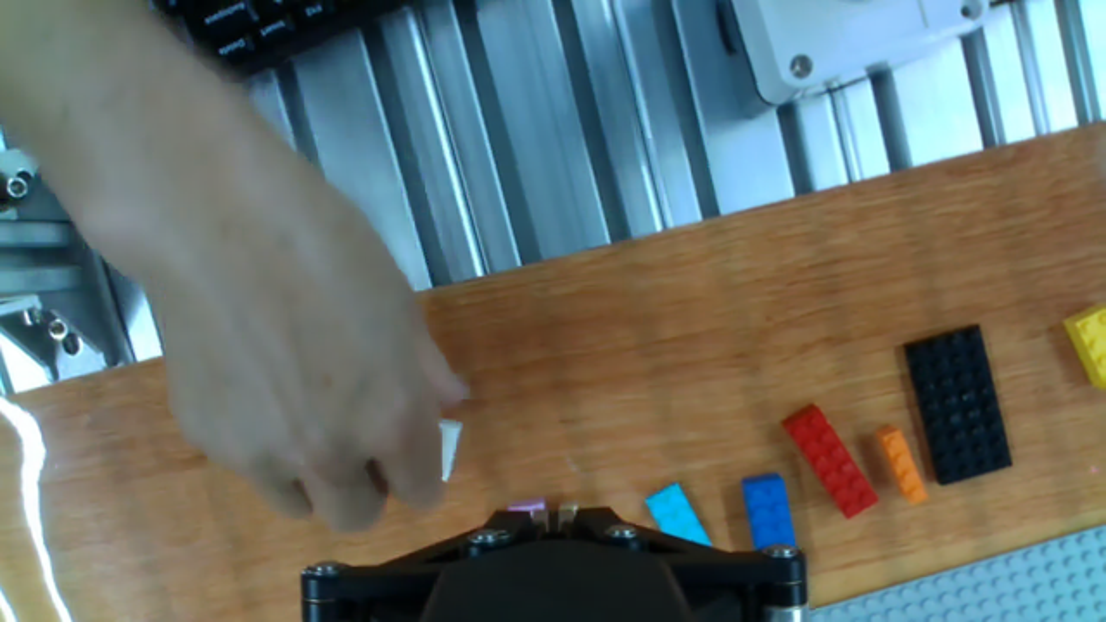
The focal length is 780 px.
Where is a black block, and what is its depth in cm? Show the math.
Position in the image: (958, 403)
Edges: (941, 335), (975, 476)
Apparent span = sqrt((975 - 941)^2 + (476 - 335)^2) = 145 px
True span ≈ 6.3 cm
Depth = focal length * true span / apparent span = 780 * 6.3 / 145 = 33.9 cm
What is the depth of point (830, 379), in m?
0.34
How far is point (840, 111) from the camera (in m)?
0.33
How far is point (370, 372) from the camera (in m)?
0.23
